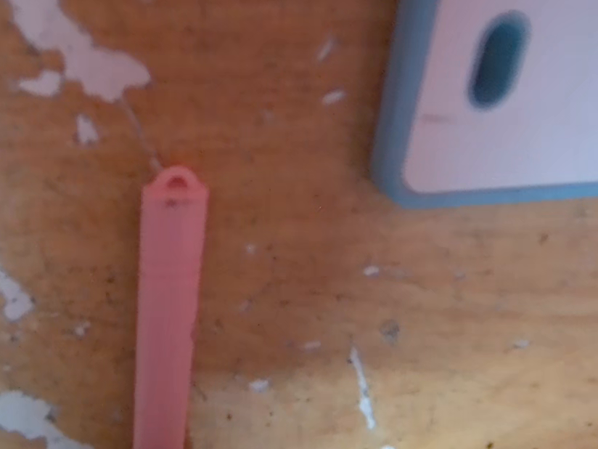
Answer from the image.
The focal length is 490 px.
1. Guess how far the surface at (276, 248) is from the lens. Answer in a sentence.
From the lens, the surface at (276, 248) is about 0.076 metres away.
2. How much is the distance from the surface at (276, 248) to the surface at (193, 418)? Answer in a sentence.
The estimated distance from the surface at (193, 418) to the surface at (276, 248) is 0.034 metres.
3. From the surface at (160, 220), how far is the surface at (562, 256)? Answer in a sentence.
Measured point to point, the surface at (160, 220) and the surface at (562, 256) are 0.068 metres apart.
4. how far is the surface at (141, 194) from the surface at (301, 138) in real life
Answer in a sentence.
A string stretched from the surface at (301, 138) to the surface at (141, 194) would measure 0.023 metres.
